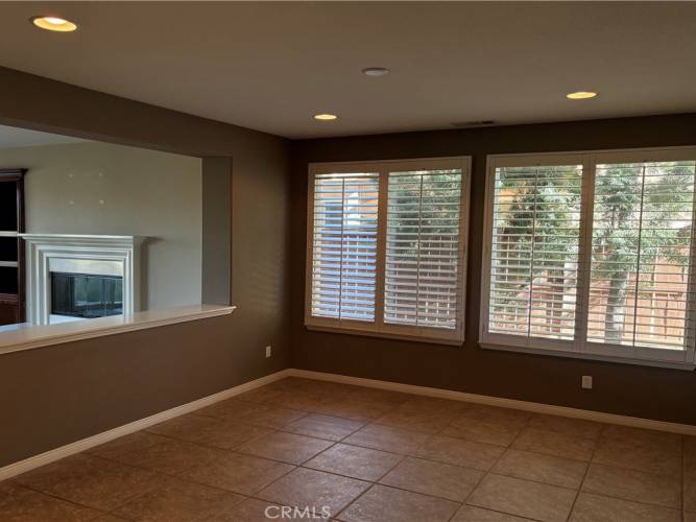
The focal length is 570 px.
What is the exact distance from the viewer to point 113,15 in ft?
7.83

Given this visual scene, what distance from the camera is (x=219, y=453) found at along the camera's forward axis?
12.4 ft

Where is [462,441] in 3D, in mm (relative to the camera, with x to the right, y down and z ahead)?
(829, 1302, 4137)

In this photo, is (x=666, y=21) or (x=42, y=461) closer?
(x=666, y=21)

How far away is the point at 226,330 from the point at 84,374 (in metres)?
1.45

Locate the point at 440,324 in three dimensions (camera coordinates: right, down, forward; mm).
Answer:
(836, 569, 5153)

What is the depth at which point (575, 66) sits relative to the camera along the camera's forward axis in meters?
3.05

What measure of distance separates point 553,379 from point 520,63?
281cm

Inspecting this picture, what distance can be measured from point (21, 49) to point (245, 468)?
8.81 feet

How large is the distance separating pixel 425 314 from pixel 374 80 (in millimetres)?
2464

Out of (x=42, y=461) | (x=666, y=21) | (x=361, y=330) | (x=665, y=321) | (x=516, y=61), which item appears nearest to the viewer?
(x=666, y=21)

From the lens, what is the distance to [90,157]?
257 inches

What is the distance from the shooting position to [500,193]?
4.86 meters

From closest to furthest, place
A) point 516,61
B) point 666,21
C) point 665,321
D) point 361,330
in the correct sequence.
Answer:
point 666,21 → point 516,61 → point 665,321 → point 361,330

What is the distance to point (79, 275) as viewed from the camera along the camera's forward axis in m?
6.79

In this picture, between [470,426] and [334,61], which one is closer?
[334,61]

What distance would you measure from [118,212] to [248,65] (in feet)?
12.9

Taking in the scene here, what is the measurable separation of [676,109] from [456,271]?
2.05 meters

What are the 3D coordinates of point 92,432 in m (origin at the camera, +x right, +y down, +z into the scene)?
(-1.74, 1.17, 3.83)

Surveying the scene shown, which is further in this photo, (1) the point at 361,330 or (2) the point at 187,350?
(1) the point at 361,330

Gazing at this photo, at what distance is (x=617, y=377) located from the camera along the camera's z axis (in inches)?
179

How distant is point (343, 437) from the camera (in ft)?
13.6

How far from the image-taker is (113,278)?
6.50m
